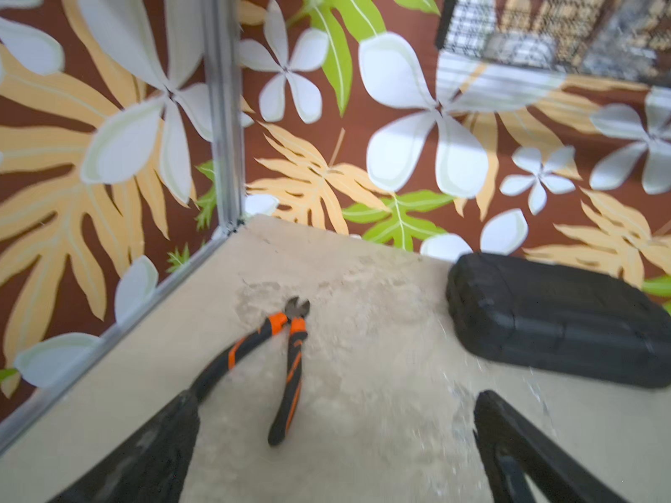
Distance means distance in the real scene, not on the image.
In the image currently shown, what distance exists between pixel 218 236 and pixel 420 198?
14.59 inches

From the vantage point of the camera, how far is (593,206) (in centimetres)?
41.8

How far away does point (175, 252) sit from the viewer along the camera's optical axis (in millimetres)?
427

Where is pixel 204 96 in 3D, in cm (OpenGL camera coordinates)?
(-19.3, 21.4, -41.5)

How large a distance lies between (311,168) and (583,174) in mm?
406

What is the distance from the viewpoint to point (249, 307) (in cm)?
34.3

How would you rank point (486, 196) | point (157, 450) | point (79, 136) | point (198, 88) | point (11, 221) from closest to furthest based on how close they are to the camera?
point (157, 450) → point (11, 221) → point (79, 136) → point (198, 88) → point (486, 196)

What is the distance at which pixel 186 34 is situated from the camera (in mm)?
359

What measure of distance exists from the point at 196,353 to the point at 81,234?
6.26 inches

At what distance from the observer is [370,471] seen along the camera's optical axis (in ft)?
0.74

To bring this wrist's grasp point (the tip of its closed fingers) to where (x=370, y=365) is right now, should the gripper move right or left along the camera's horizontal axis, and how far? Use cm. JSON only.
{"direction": "right", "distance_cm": 3.7}

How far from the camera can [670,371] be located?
0.30m

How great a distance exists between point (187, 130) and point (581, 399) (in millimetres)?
573

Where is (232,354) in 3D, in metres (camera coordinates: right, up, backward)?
(-0.097, -0.091, -0.268)

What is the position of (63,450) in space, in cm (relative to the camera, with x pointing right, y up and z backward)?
(-20.1, -13.8, -21.1)

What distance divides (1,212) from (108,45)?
0.17 meters

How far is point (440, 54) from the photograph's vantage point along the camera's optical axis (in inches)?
14.51

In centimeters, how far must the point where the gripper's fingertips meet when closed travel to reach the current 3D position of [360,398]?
19.7

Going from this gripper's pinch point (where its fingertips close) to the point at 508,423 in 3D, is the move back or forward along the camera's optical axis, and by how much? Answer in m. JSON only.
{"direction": "back", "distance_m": 0.017}

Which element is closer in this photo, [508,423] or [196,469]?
[508,423]

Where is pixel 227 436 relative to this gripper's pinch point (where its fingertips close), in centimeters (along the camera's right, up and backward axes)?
(-8.9, -9.2, -13.6)

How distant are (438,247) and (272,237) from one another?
0.954 feet

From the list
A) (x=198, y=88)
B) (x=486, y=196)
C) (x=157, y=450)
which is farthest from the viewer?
(x=486, y=196)

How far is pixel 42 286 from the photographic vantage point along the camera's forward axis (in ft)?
0.84

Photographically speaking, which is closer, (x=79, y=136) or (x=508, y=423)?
(x=508, y=423)

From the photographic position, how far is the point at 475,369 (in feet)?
1.04
